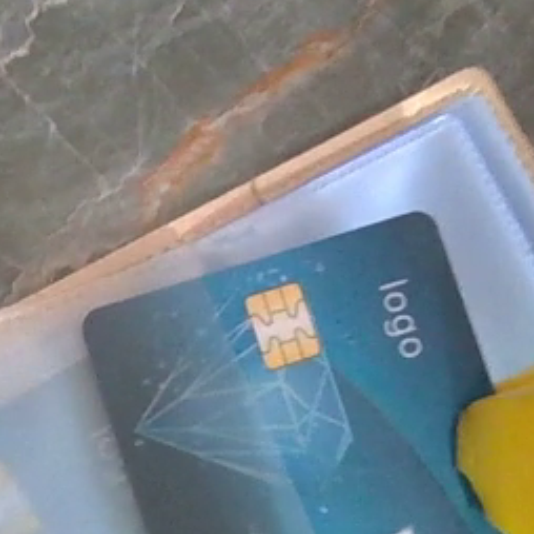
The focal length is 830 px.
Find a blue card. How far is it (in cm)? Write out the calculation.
Position in the image: (307, 377)
Edges: (148, 532), (452, 433)
Span in the image = sqrt((452 - 148)^2 + (532 - 433)^2) = 320 px
Physical span: about 4.5 cm
Depth = focal length * physical span / span in the image = 830 * 4.5 / 320 = 11.7 cm
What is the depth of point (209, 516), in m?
0.11
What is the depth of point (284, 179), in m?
0.14
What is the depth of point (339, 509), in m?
0.12
